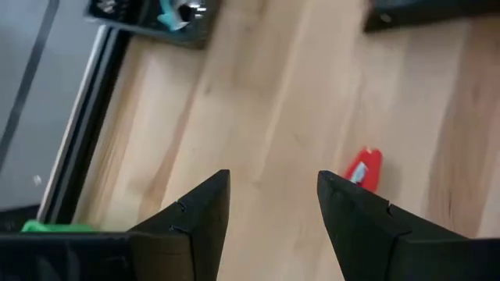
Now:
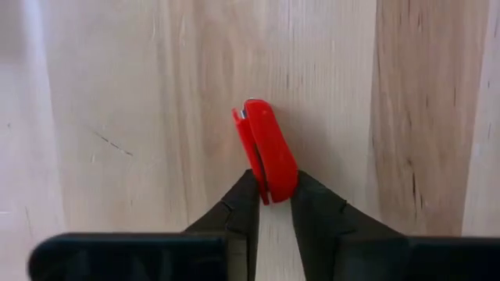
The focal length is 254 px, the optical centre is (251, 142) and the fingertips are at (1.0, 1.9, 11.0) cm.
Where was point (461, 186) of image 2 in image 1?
[478, 214]
